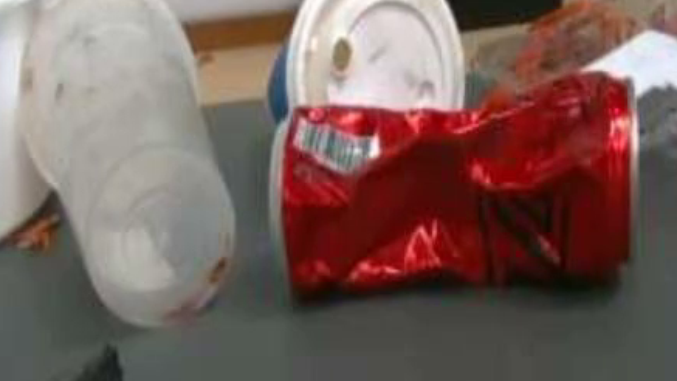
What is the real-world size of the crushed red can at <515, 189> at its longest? It comes to about 12.9 centimetres.
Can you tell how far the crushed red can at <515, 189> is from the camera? Around 27.4 centimetres.
